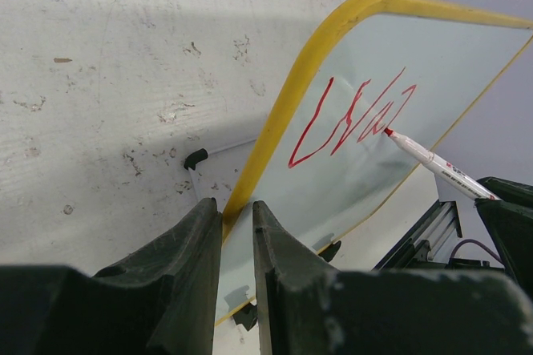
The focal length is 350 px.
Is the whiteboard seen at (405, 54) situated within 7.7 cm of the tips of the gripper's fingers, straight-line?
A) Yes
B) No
B)
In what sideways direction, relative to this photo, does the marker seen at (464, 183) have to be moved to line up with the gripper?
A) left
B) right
A)
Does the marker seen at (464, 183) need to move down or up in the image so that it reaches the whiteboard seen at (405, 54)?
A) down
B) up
B)
